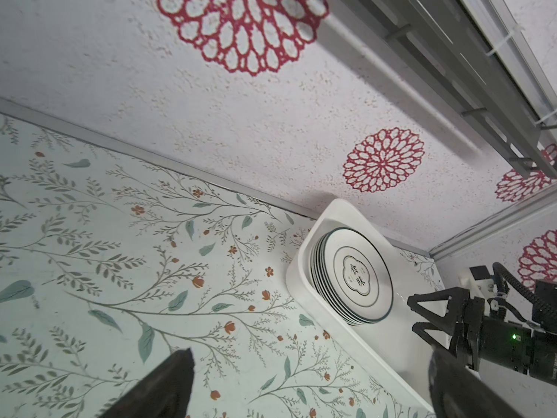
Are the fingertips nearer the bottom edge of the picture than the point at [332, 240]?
yes
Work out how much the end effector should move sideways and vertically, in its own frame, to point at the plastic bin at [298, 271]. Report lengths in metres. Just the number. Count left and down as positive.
(+0.024, +0.145)
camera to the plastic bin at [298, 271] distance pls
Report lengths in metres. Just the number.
0.376
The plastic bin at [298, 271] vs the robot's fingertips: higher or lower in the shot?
higher
